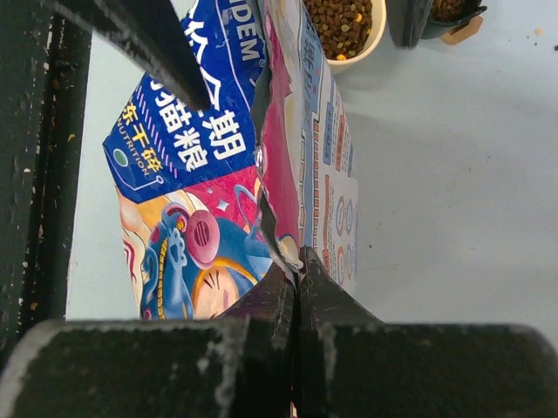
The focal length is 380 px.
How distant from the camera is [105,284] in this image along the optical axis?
36.9 centimetres

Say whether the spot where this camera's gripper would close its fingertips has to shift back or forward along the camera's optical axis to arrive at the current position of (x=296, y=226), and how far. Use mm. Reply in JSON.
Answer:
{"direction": "back", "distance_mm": 23}

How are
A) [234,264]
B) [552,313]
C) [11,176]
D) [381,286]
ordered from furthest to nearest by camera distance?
[552,313] → [381,286] → [11,176] → [234,264]

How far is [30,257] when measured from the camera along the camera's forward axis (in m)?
0.354

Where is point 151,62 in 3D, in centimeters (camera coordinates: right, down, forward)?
(-3.3, -3.8, 10.0)

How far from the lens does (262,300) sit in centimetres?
8.9

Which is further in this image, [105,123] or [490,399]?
[105,123]

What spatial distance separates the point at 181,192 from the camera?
0.214m

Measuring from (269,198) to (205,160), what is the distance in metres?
0.097

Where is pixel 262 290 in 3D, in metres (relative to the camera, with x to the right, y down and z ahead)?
(-0.004, 0.021, 0.097)

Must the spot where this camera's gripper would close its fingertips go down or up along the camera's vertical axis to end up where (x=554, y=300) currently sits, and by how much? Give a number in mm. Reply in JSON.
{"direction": "down", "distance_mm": 118}

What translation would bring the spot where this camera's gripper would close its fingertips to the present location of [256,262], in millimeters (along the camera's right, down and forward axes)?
(-18, 8, 32)

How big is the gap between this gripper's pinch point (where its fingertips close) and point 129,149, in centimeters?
12.8

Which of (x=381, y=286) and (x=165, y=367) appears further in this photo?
(x=381, y=286)

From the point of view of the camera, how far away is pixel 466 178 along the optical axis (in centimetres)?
48.3

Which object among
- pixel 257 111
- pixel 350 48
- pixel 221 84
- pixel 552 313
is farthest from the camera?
pixel 552 313

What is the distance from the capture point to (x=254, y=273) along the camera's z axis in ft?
0.602

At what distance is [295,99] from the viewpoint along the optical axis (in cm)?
13.2

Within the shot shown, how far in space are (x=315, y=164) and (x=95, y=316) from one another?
30.7cm

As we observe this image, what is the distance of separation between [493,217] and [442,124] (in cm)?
14.9

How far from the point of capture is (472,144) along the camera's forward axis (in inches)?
19.11

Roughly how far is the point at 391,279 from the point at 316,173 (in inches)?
13.03

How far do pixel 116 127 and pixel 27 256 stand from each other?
209 millimetres

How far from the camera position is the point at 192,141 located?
7.54 inches

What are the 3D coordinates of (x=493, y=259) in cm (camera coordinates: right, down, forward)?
(29.3, 7.0, 49.5)

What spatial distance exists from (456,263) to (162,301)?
1.266 feet

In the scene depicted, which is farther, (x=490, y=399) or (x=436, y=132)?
(x=436, y=132)
